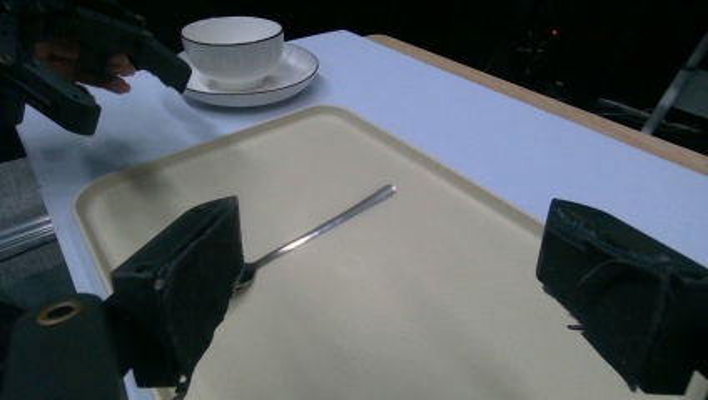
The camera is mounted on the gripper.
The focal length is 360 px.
Prompt: What depth would a depth sensor at the camera report for point column 316, row 84?
Response: 48.0 cm

Prompt: What depth would a depth sensor at the camera report for the spoon located at column 323, row 229?
Response: 27.6 cm

Prompt: What depth would a depth sensor at the camera report for the bowl located at column 232, row 45?
Response: 37.3 cm

Prompt: What depth would a depth sensor at the camera report for point column 461, row 319?
Response: 22.4 cm

Prompt: What depth would a depth sensor at the camera report for point column 650, row 379?
Response: 6.1 cm

Prompt: What depth would a depth sensor at the camera report for point column 531, row 145?
Response: 38.8 cm

Prompt: Point column 683, row 124 vs point column 162, row 100: is the first one nearer the camera? True or false?
Response: False

